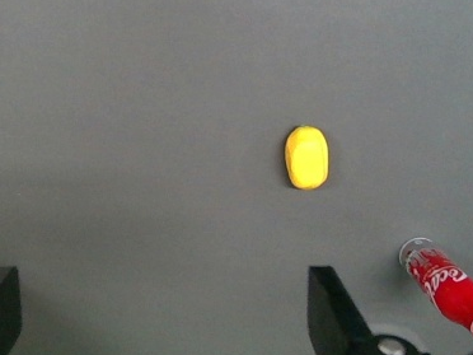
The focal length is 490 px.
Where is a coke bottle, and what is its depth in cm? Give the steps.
Pixel: (453, 292)
Opposite edges: (438, 308), (470, 277)
Span in the image = √((470 - 438)² + (308 - 277)²) = 45 px
Physical span ≈ 5.0 cm
Distance = focal length · physical span / span in the image = 490 · 5.0 / 45 = 54.4 cm
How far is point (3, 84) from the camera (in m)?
0.635
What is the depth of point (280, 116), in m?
0.628
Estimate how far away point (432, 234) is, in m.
0.645
